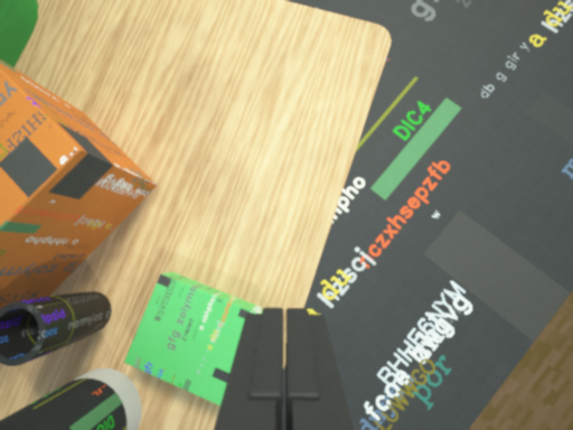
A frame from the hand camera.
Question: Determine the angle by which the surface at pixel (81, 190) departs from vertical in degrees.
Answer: about 0°

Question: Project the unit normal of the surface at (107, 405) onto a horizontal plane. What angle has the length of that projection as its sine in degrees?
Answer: about 90°

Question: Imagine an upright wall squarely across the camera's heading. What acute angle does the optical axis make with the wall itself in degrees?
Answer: about 9°

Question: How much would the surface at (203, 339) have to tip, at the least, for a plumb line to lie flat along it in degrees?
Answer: about 90°

